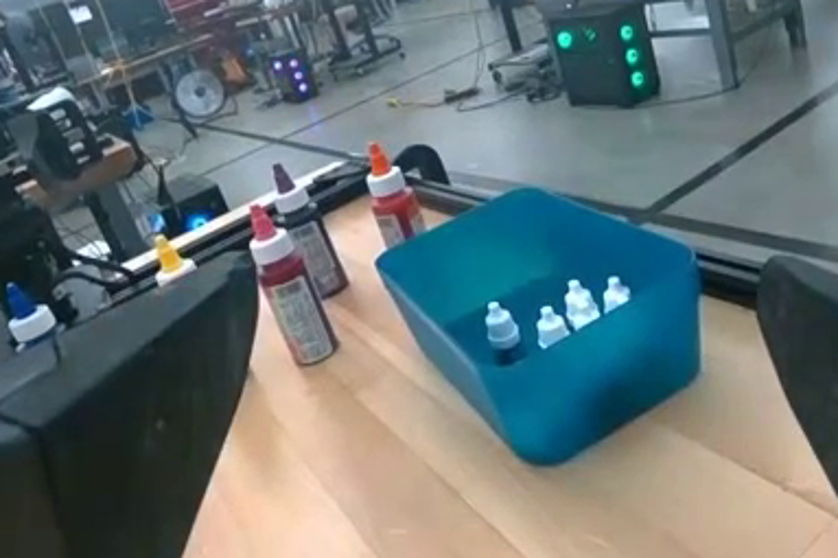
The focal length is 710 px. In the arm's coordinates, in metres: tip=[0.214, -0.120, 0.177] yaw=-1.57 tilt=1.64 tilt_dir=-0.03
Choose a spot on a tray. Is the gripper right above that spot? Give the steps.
Tray: pixel (556, 394)
Spot straight below the gripper: below the image
Error right in the image ≈ -0.001 m
Error up in the image ≈ 0.192 m
Image right, in the arm's axes = (cos(yaw), sin(yaw)) = (cos(-1.57), sin(-1.57)) = (0.001, -1.000)
Image up, in the arm's axes = (-sin(yaw), cos(yaw)) = (1.000, 0.001)
Move = error right × image right + error up × image up = -0.001 × (0.001, -1.000) + 0.192 × (1.000, 0.001) = (0.192, 0.001) m
Target = tip + move = (0.214, -0.120) + (0.192, 0.001) = (0.406, -0.119) m
Distance to move = √(0.192² + 0.001²) = 0.192 m
Lined up (within 0.02 m)? 0.192 ≥ 0.02, so no
